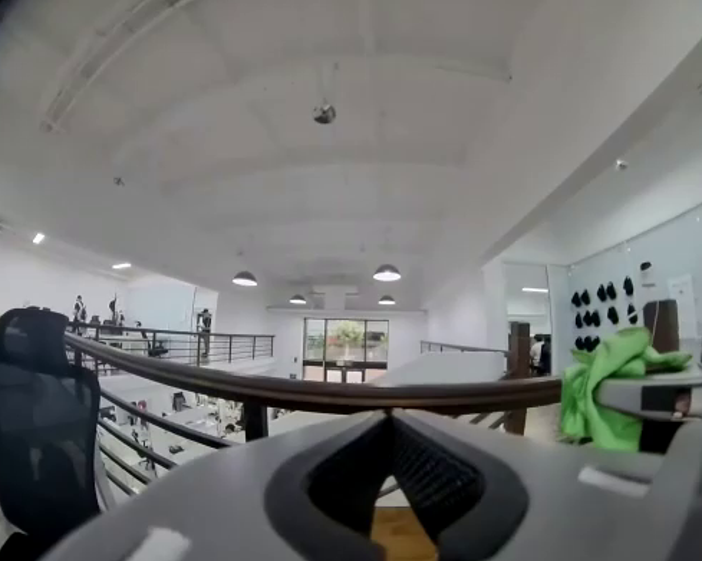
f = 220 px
Q: which of point column 306, row 227 and point column 573, row 319 does the camera see from farther away
Reply in plain English.
A: Point column 306, row 227 is farther.
Q: Between point column 464, row 241 and point column 289, row 211, which is at greater depth? Reply in plain English.
A: It would be point column 289, row 211.
Q: How far into the scene is point column 524, row 271, counting from the camera? I need it in cm. Reply in plain English.
A: That's 307 centimetres.
Q: Which has more distance from the camera: point column 422, row 233 or point column 335, row 244? Reply in plain English.
A: point column 335, row 244
